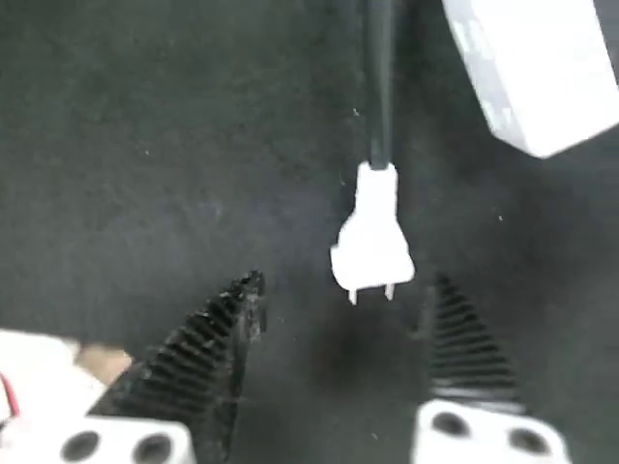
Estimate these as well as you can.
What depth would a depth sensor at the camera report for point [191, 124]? Approx. 0.130 meters
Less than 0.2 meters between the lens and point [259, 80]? Yes
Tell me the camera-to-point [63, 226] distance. Approx. 0.142 meters
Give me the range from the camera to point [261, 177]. Approx. 0.137 meters
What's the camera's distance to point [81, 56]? Approx. 0.121 meters
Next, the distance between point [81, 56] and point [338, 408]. Approx. 0.154 meters
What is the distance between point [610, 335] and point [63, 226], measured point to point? Approx. 0.202 meters
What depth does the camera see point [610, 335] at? Approx. 0.169 meters
